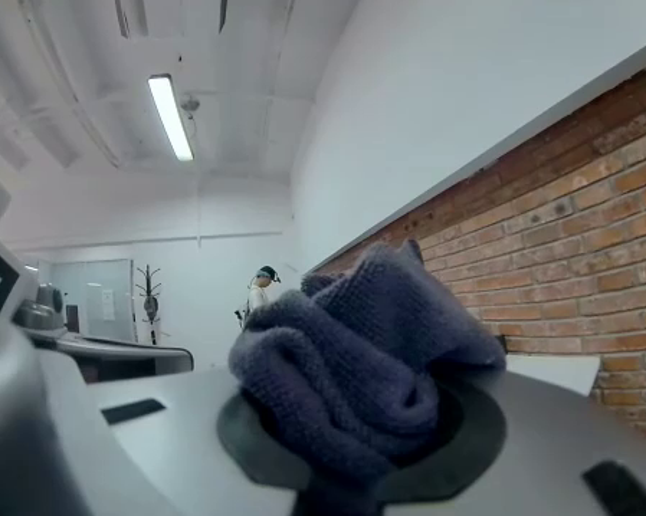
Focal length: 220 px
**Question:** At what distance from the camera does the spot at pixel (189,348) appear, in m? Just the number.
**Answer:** 2.912

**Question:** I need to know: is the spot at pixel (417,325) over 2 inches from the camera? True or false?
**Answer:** True.

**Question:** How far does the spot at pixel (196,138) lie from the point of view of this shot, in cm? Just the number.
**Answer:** 257.6

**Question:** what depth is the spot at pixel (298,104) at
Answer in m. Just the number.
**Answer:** 2.161

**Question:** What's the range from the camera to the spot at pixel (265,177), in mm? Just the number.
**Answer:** 3721

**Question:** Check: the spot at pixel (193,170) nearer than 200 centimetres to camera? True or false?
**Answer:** False.

